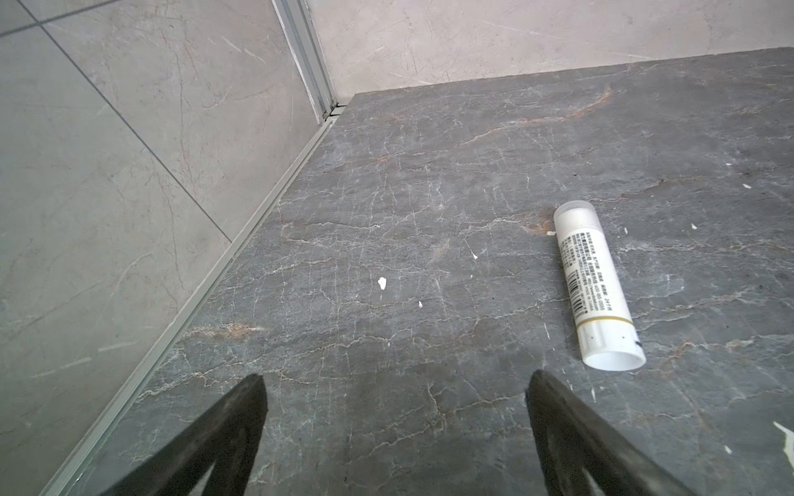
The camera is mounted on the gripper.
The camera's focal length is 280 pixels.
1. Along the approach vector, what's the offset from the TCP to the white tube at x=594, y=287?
Looks like 59 mm.
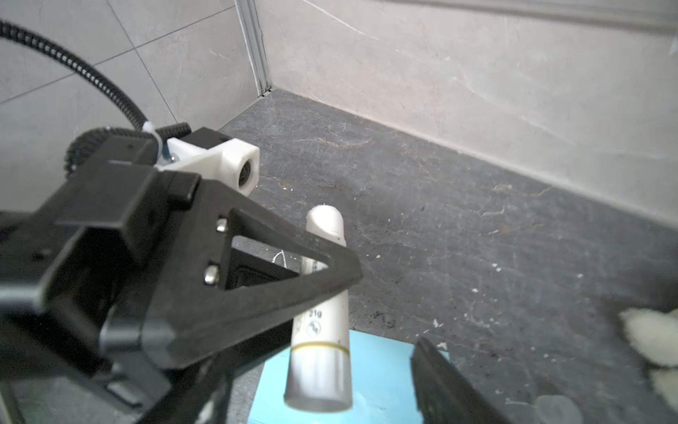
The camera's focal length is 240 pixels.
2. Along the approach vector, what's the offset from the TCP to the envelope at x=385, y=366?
Looks like 115 mm.
